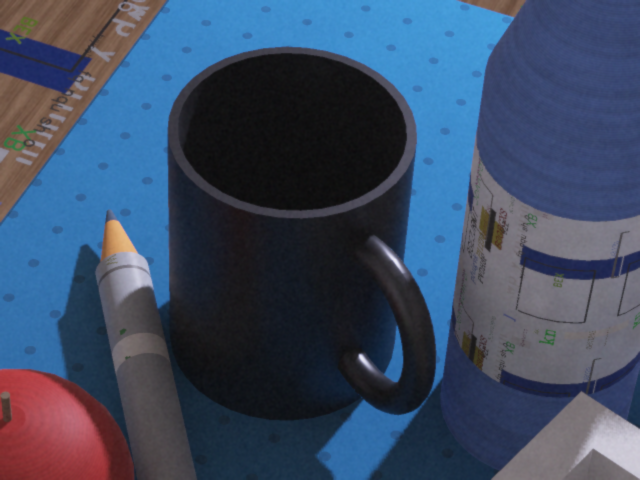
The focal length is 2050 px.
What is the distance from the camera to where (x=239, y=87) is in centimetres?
63.5

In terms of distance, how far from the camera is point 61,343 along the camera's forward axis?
666 mm

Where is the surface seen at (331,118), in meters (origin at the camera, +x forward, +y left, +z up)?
(0.647, -0.004, 0.038)

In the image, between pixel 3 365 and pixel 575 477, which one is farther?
pixel 3 365

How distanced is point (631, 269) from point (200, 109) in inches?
5.66

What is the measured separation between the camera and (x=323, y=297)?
608 millimetres

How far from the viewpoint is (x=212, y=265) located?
607 mm

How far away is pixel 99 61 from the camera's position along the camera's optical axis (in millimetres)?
2002

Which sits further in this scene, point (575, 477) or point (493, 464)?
point (493, 464)

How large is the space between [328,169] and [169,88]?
0.368 ft

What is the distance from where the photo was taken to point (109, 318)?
657 millimetres

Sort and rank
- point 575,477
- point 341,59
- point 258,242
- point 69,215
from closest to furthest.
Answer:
point 575,477 → point 258,242 → point 341,59 → point 69,215

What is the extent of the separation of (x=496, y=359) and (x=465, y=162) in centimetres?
14.3

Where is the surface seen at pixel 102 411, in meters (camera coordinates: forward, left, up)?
(0.582, 0.062, -0.049)

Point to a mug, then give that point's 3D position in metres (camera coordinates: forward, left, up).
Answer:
(291,274), at (0.599, 0.008, -0.010)

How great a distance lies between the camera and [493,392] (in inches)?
24.23

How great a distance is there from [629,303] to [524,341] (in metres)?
0.03

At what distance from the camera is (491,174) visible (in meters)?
0.56
